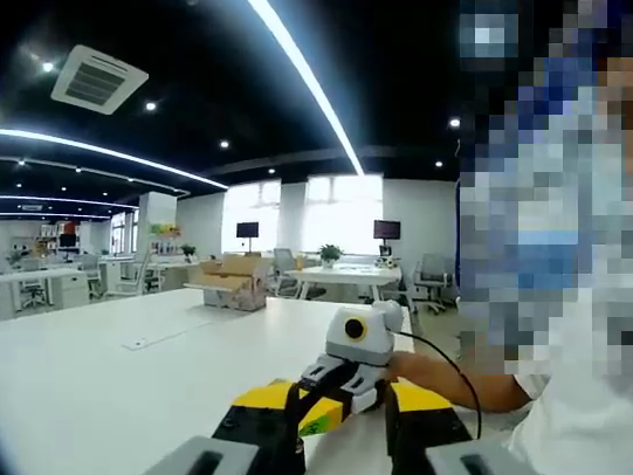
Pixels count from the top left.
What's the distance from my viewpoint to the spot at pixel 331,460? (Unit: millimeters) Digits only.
176

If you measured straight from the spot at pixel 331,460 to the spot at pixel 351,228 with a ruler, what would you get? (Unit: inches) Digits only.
180.7

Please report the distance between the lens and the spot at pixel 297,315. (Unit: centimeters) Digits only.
78.6

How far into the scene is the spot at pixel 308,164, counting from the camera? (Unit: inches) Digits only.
188.9

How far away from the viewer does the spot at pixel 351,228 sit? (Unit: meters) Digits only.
4.701

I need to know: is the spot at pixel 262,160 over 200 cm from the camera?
yep

